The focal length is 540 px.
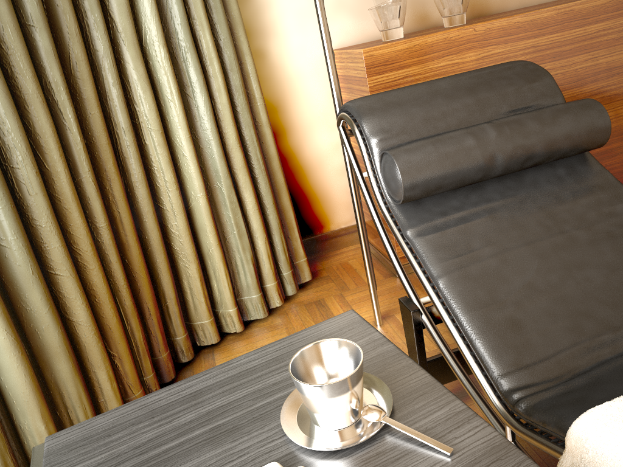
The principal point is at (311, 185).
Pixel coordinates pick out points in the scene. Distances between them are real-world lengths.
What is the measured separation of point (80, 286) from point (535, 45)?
1.78 m

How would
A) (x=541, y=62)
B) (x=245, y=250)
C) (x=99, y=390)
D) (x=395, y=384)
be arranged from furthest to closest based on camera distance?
(x=541, y=62) → (x=245, y=250) → (x=99, y=390) → (x=395, y=384)

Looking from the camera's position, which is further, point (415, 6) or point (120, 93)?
point (415, 6)

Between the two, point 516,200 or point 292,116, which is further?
point 292,116

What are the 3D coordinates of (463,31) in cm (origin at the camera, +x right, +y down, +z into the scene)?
(56, -56, 197)

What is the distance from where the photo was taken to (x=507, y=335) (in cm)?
104

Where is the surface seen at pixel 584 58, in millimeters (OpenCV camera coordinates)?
(1078, -501, 2119)

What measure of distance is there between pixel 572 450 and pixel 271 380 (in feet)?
1.43

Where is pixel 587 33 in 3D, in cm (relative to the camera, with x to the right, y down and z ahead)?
(108, -59, 210)

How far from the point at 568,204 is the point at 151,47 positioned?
49.7 inches

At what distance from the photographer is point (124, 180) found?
1641 millimetres

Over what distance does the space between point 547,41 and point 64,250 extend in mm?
1826

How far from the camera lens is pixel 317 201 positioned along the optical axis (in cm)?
244

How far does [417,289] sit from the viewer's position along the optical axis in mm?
2014

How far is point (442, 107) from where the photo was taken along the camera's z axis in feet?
4.50

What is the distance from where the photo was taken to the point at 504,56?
6.66 feet

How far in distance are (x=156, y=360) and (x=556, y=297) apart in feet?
3.96

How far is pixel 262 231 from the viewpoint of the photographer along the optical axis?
6.55ft

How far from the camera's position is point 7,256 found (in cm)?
122

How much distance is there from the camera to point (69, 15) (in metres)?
1.42

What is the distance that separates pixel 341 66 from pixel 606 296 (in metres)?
1.37

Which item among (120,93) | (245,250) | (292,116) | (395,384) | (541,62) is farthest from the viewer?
(292,116)
